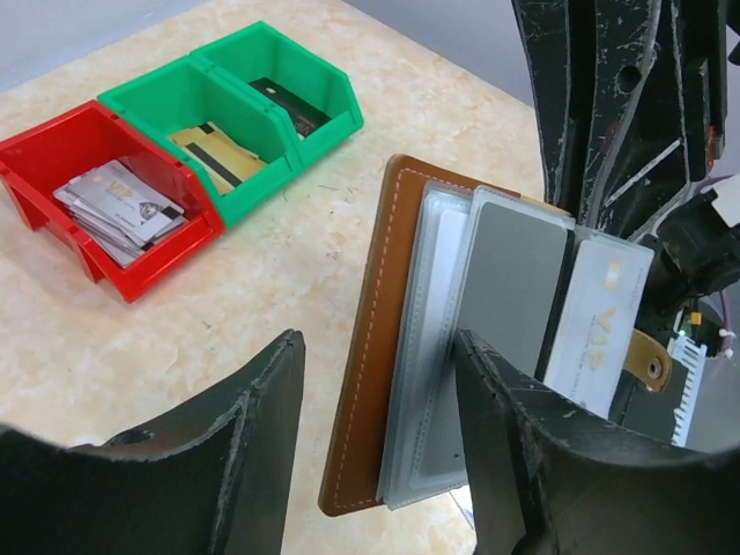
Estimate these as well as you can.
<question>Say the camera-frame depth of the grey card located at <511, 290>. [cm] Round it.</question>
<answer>16 centimeters</answer>
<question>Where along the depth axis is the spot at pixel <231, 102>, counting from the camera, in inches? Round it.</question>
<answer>22 inches</answer>
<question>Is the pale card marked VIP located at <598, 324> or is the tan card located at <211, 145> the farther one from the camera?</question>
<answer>the tan card</answer>
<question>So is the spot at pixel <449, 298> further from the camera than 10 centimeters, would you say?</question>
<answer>yes</answer>
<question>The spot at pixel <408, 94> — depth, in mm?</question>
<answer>743 millimeters</answer>
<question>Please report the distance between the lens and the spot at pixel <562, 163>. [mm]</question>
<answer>190 millimeters</answer>
